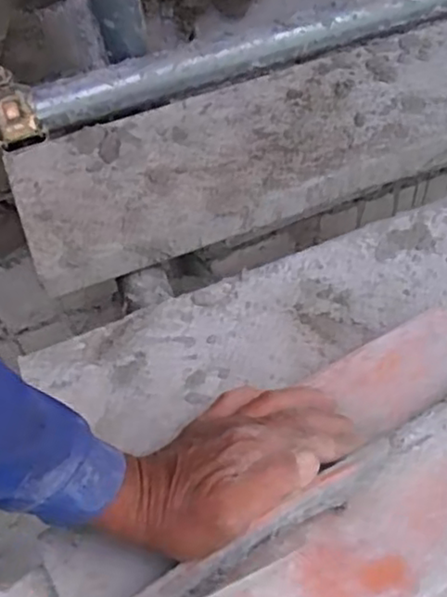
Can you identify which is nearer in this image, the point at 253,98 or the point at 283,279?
the point at 283,279

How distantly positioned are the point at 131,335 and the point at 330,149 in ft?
0.812

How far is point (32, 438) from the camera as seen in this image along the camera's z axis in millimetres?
348

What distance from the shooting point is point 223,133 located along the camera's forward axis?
2.028ft

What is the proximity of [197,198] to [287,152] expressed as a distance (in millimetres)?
93

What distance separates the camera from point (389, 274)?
544 millimetres

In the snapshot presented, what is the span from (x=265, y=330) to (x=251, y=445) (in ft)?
0.496

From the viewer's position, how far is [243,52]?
2.157 ft

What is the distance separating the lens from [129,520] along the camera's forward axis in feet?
1.243

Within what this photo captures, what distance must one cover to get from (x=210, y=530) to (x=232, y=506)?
0.058 feet

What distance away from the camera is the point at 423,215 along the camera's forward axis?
0.563m

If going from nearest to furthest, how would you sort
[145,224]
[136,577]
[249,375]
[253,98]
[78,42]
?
1. [136,577]
2. [249,375]
3. [145,224]
4. [253,98]
5. [78,42]

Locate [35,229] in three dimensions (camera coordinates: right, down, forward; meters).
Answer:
(-0.161, -0.060, 0.580)

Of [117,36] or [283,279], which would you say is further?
[117,36]

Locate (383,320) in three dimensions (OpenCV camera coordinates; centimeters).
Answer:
(12.6, 1.7, 52.2)

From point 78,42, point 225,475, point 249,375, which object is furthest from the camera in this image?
point 78,42

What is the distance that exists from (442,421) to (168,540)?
7.23 inches

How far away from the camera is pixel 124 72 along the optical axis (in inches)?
25.02

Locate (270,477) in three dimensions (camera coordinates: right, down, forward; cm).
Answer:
(2.6, 9.8, 37.6)

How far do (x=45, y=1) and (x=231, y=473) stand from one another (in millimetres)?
627

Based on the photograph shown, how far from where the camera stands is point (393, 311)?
0.526m

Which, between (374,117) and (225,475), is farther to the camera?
(374,117)

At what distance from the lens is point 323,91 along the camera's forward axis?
2.073 feet
